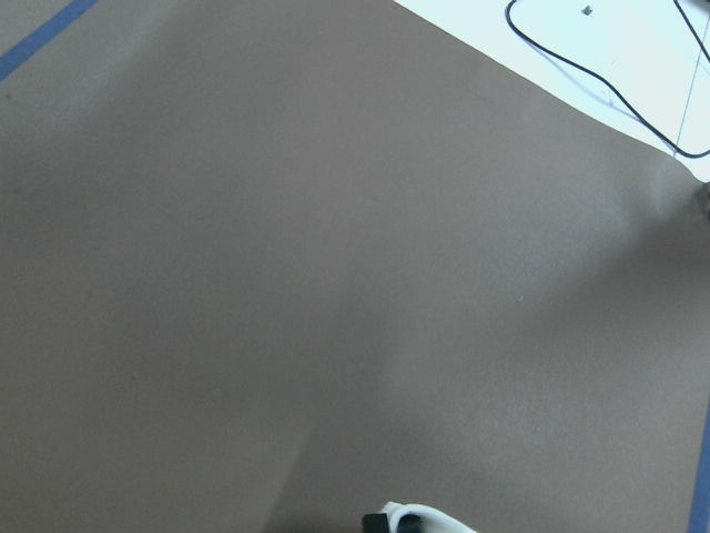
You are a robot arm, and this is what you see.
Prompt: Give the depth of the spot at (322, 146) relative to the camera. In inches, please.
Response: It's roughly 10.8 in from the lens.

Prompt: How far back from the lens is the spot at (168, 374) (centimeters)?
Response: Maybe 21.2 cm.

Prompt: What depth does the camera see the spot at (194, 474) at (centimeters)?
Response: 20.0 cm.

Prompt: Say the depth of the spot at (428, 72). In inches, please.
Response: I'd say 12.3 in.

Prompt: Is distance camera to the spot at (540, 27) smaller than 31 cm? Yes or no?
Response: No.

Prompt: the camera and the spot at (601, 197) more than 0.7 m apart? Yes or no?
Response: No.

